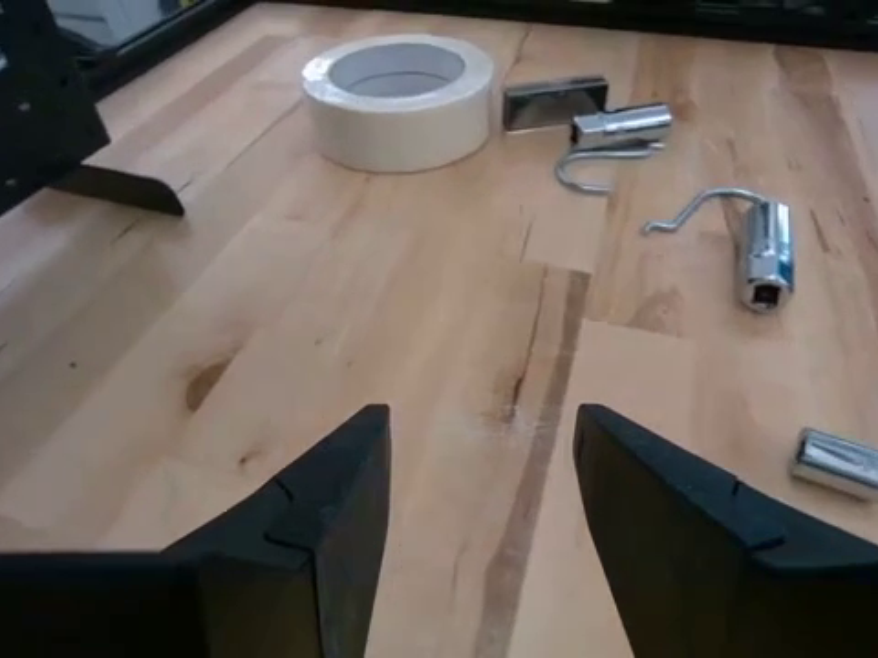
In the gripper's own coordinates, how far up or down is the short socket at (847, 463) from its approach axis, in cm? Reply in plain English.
The TCP, moving up or down in gripper coordinates to center on the short socket at (847, 463), needs to go 4.8 cm down.

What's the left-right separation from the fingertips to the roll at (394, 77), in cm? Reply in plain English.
The horizontal offset in the image from the tool tip to the roll at (394, 77) is 3.9 cm to the left.

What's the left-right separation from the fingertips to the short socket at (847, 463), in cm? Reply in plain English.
The horizontal offset in the image from the tool tip to the short socket at (847, 463) is 12.1 cm to the right.

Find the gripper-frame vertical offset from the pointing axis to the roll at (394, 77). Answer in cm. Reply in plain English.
The TCP, moving up or down in the gripper's frame to center on the roll at (394, 77), needs to go 8.2 cm up.

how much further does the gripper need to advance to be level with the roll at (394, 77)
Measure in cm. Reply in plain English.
Along where the gripper points, the separation between its tips and the roll at (394, 77) is 32.9 cm.

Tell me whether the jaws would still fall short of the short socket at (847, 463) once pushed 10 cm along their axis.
no

